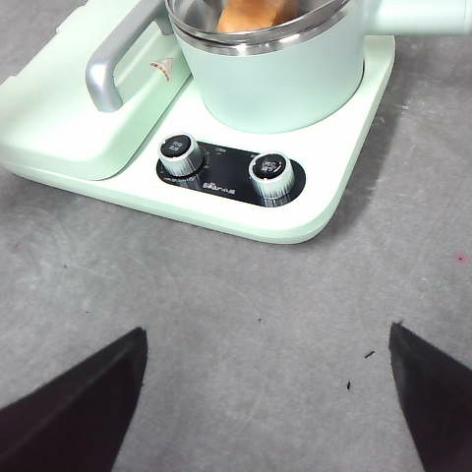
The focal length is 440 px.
Aligning the TCP with the orange-brown potato at (243,15) requires a shift to the left.
The lid at (41,122) lies at roughly 399 mm from the camera.
Before approaching the lid at (41,122), the arm must first move 202 mm left and 21 mm up.
The remaining forward travel before the fingers are even with the orange-brown potato at (243,15) is 277 mm.
In my own camera frame, to point at the orange-brown potato at (243,15) I have to go up.
